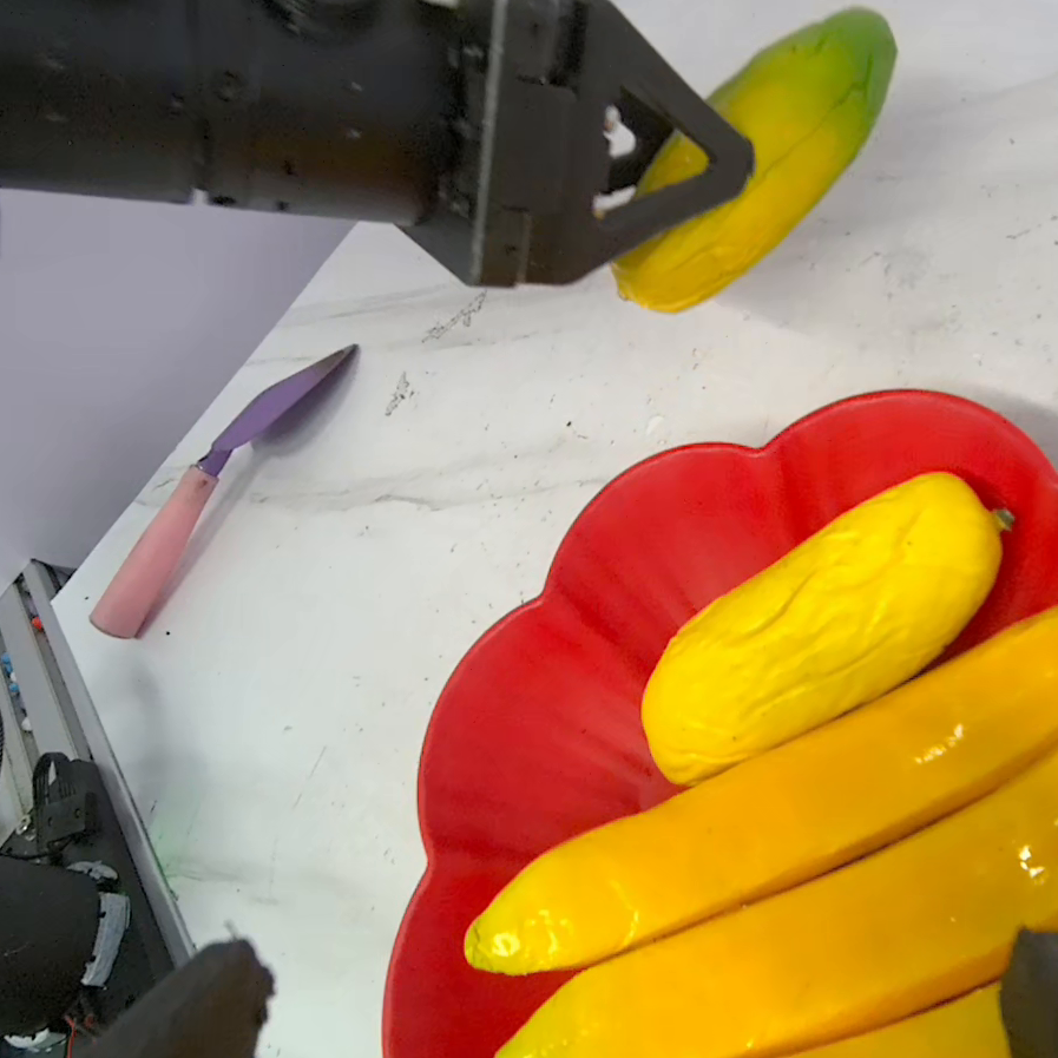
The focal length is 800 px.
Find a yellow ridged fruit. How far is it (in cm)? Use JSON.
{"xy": [830, 626], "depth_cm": 21.7}
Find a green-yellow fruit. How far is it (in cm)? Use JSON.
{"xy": [799, 100], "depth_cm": 25.9}
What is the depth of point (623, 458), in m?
0.35
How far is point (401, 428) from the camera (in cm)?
43.9
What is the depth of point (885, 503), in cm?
21.7
